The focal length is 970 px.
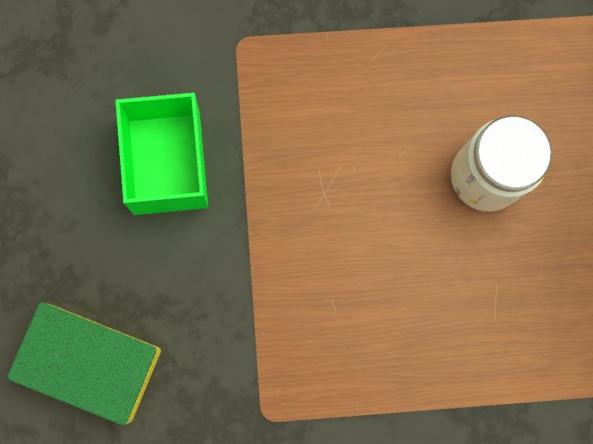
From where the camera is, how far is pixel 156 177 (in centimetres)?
88.8

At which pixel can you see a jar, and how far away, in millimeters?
[501, 163], 795 millimeters

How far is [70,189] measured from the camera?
34.92 inches

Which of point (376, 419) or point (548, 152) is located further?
point (376, 419)

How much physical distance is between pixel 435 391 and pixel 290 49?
1.125ft

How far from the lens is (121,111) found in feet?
2.754

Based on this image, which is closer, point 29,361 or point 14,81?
point 29,361

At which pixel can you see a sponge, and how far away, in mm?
(84, 363), 826 mm

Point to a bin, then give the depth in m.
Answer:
(161, 154), 0.891 m

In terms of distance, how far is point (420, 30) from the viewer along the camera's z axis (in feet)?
3.014

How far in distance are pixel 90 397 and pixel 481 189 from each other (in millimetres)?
375

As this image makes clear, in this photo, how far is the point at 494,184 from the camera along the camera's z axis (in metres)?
0.798

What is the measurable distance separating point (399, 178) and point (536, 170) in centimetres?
14.3

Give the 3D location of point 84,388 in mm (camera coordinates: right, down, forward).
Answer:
(-179, 141, 823)

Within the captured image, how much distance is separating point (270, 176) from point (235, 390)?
197mm

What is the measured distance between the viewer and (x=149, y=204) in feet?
2.756

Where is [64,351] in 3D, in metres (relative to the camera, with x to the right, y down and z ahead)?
(-0.197, 0.111, 0.827)

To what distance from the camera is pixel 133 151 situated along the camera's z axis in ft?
2.923

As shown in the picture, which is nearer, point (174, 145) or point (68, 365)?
point (68, 365)

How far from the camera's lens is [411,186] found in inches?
35.28
